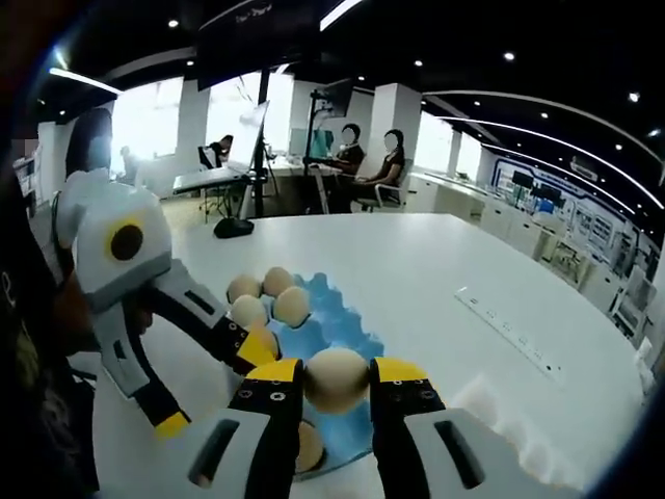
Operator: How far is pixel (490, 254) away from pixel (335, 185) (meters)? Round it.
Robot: ~1.76 m
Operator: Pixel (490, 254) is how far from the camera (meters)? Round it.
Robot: ~0.57 m
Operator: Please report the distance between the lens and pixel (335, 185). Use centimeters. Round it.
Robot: ~210 cm
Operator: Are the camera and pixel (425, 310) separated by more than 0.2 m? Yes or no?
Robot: Yes
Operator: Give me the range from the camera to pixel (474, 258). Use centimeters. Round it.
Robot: ~52 cm
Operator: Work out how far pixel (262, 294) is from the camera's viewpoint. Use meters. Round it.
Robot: ~0.26 m
